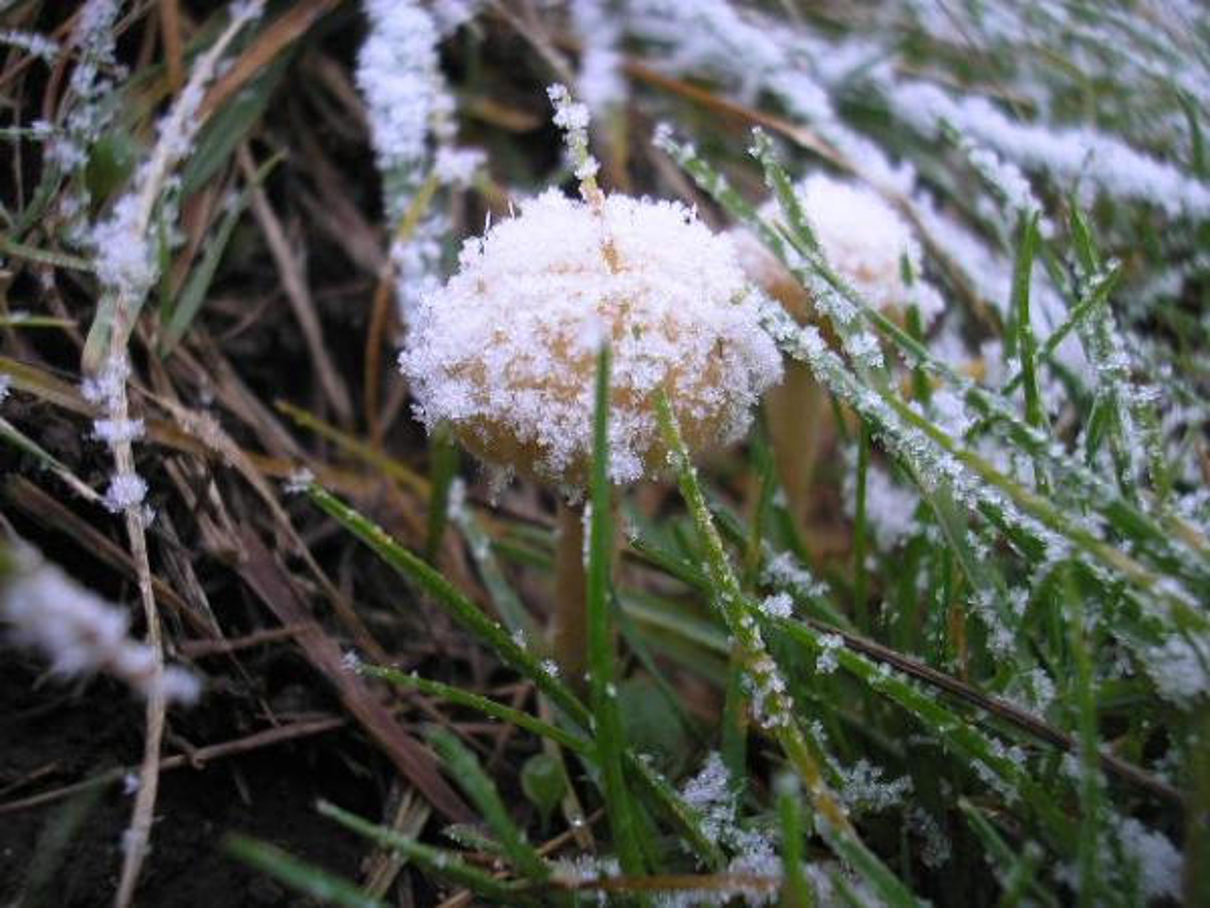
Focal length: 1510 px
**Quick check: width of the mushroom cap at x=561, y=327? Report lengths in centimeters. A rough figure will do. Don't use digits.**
two centimetres

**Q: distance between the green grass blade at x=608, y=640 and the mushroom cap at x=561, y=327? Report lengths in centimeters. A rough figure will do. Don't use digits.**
two centimetres

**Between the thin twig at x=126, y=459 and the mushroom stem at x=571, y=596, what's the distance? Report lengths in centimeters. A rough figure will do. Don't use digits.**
four centimetres

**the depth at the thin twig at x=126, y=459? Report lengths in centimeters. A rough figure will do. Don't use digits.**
eleven centimetres

